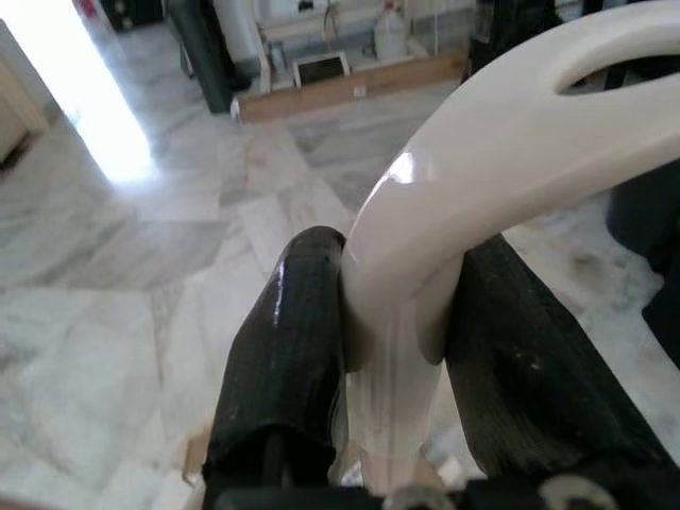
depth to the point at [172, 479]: 31.0 inches.
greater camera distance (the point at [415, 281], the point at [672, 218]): The point at [672, 218].
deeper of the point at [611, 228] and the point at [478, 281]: The point at [611, 228].
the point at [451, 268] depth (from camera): 2.6 inches.
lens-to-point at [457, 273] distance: 2.7 inches.
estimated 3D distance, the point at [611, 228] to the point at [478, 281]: 43.4 inches.
